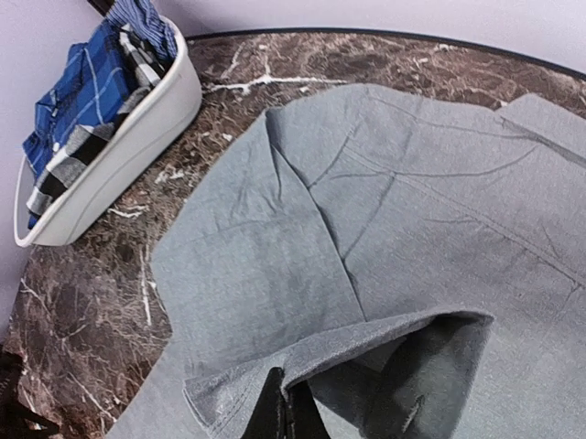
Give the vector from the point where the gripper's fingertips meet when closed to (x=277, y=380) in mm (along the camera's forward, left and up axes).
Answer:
(-12, 2, 6)

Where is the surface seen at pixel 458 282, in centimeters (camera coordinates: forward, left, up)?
(19.2, -12.0, -4.3)

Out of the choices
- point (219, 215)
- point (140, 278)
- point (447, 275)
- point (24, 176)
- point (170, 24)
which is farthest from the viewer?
point (24, 176)

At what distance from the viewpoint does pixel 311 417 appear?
0.06 meters

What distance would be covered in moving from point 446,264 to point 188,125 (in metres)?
0.31

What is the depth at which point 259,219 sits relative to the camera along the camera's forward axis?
0.26m

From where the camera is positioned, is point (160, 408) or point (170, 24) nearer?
point (160, 408)

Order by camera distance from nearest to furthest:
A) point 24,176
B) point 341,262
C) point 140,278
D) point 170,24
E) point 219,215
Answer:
point 341,262 → point 219,215 → point 140,278 → point 170,24 → point 24,176

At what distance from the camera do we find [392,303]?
8.05 inches

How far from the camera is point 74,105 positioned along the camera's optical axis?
32.7 cm

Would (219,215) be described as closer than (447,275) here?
No

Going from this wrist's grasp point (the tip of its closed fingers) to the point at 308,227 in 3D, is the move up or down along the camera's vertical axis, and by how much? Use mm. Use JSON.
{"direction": "up", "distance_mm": 46}

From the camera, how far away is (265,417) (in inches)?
2.54

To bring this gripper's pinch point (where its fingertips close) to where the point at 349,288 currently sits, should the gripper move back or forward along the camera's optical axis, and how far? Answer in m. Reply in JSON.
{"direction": "forward", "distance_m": 0.127}

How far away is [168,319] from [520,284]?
11.71 inches

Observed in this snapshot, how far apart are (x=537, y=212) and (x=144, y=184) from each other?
40.3cm

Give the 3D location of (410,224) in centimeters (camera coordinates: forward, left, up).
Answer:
(21.9, -9.3, -0.3)

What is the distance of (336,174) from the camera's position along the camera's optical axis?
25.4 centimetres

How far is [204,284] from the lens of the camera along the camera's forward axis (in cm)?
25.6

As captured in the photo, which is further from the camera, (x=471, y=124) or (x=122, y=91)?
(x=122, y=91)

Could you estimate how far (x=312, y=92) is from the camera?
0.996 feet

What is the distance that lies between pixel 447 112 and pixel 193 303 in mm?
267

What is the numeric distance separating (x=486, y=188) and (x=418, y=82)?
12.3cm

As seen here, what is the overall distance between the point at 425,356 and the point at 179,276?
21.3 cm

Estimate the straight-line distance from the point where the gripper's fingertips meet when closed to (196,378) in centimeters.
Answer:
17.6

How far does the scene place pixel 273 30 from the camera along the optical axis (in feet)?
1.25

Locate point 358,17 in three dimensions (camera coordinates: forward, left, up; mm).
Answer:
(325, -91, 250)
